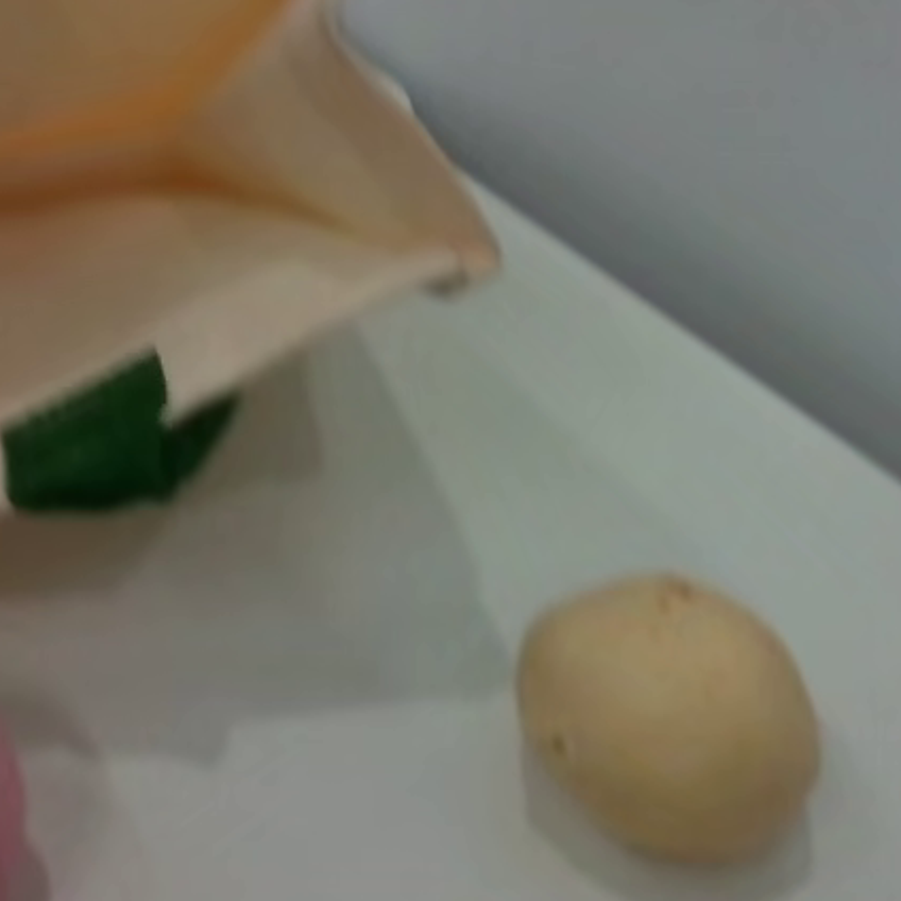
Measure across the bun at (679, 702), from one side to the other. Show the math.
Real size ≈ 5.8 cm
Edges: (591, 816), (751, 612)
Size in the image = √((751 - 591)² + (816 - 612)²) = 259 px
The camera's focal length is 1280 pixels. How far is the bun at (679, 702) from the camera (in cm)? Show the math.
Distance = focal length · real size / size in the image = 1280 · 5.8 / 259 = 28.7 cm
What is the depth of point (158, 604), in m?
0.35
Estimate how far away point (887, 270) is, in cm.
42.1
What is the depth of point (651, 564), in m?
0.37
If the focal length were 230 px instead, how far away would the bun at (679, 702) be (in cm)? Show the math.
Distance = focal length · real size / size in the image = 230 · 5.8 / 259 = 5.2 cm
